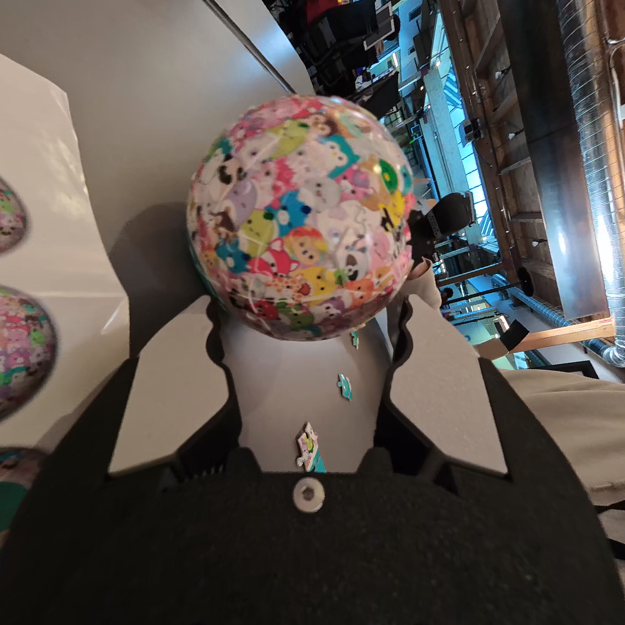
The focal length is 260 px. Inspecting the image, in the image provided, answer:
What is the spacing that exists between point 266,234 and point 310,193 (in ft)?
0.071

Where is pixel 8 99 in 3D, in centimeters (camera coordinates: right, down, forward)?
(-11.8, -8.3, 10.2)

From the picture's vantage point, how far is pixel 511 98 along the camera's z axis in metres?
4.660

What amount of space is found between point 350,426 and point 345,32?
3.364 m

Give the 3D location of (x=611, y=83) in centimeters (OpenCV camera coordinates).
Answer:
(291.3, -222.8, 255.4)

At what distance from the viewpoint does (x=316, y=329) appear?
12.3cm

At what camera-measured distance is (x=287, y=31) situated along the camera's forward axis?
2.337 metres

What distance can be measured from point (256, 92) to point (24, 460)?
0.413 meters

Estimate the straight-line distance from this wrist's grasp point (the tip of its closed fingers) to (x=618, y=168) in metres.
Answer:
4.325

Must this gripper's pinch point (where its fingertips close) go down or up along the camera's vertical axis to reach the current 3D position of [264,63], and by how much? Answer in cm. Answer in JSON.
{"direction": "up", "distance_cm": 36.3}

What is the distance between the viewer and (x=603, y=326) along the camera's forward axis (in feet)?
11.325

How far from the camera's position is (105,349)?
0.340 feet

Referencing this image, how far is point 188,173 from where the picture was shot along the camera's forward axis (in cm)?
18.0

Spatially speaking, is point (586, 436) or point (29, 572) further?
point (586, 436)

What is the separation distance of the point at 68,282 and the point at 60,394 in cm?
4.0

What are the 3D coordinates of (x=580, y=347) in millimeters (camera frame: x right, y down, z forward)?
(4507, 588, 4408)

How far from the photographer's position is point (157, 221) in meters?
0.147

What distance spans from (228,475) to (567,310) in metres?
5.204

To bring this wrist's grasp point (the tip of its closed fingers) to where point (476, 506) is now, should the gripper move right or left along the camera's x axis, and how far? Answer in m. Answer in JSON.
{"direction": "right", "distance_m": 0.033}

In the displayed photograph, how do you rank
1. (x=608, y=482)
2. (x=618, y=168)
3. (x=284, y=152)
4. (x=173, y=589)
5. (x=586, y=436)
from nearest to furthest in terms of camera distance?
(x=173, y=589) → (x=284, y=152) → (x=608, y=482) → (x=586, y=436) → (x=618, y=168)

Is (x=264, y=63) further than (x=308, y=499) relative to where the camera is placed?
Yes

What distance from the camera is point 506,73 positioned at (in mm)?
4842

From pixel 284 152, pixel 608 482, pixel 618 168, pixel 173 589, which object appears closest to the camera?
pixel 173 589

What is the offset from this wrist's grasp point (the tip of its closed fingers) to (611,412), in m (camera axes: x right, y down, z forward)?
(0.432, 0.154, 0.234)

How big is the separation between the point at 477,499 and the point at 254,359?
154 millimetres

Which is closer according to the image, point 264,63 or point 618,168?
point 264,63

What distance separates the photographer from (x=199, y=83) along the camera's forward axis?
0.735 feet
